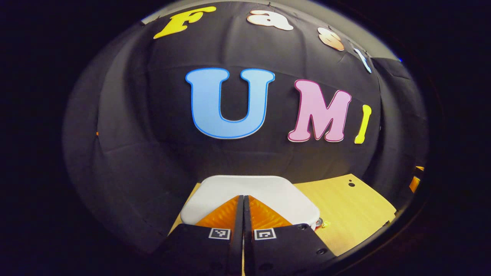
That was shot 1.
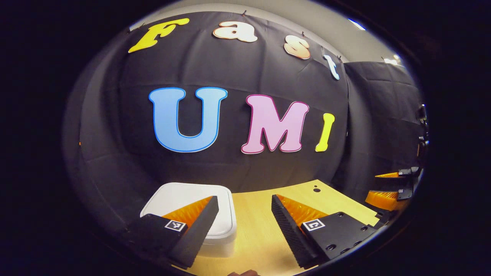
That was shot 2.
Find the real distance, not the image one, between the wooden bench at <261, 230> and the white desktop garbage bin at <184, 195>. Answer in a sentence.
The direct distance between the wooden bench at <261, 230> and the white desktop garbage bin at <184, 195> works out to 15.4 in.
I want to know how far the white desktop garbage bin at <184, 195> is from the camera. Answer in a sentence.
Relative to the camera, the white desktop garbage bin at <184, 195> sits at a depth of 10.6 in.
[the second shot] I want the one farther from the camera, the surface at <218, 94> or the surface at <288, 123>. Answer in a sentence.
Between the surface at <218, 94> and the surface at <288, 123>, the more distant from the lens is the surface at <288, 123>.
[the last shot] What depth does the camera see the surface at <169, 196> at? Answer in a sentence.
The depth of the surface at <169, 196> is 9.9 in.
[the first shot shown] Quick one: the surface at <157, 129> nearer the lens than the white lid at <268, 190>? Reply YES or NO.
NO
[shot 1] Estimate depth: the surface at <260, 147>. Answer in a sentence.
The surface at <260, 147> lies at roughly 20.8 in from the camera.
